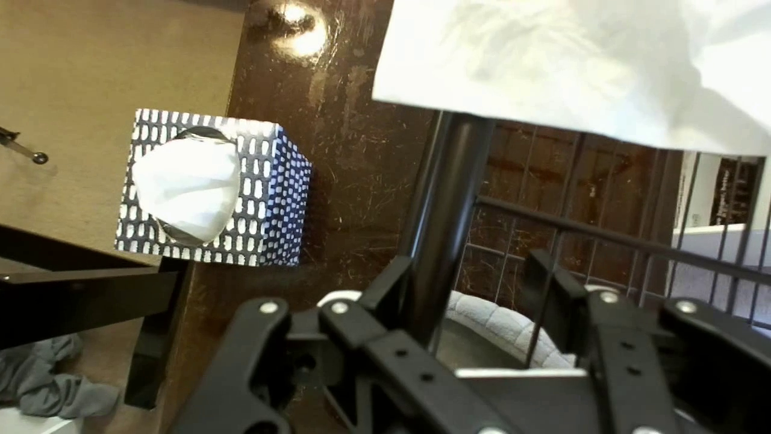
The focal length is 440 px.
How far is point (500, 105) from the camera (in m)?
0.138
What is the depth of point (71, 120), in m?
1.283
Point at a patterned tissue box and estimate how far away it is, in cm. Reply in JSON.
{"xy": [258, 240], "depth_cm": 33.0}
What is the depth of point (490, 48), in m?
0.140
